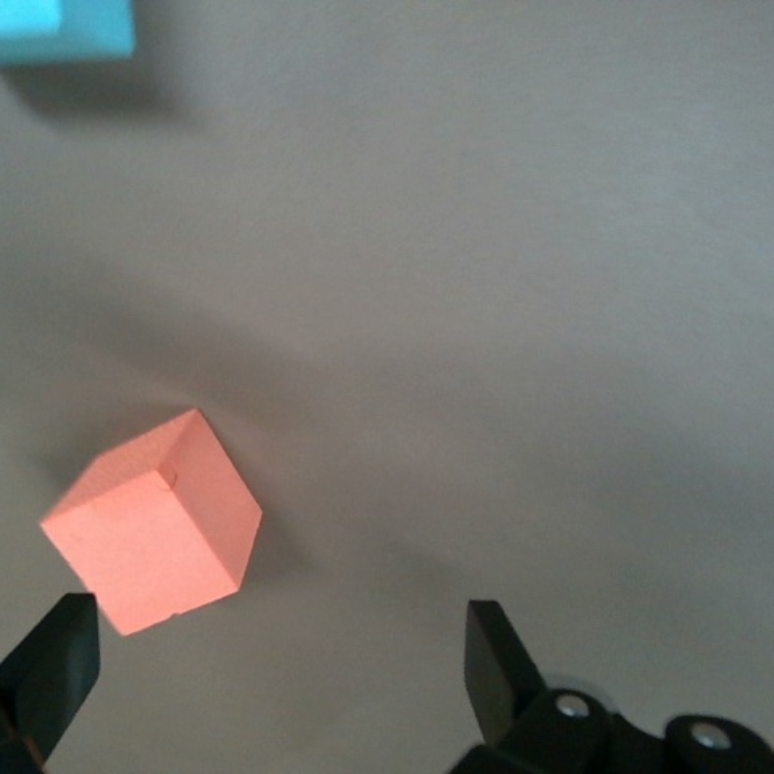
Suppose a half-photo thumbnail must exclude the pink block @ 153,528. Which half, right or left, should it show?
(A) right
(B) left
A
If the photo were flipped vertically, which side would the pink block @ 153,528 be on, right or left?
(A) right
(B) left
B
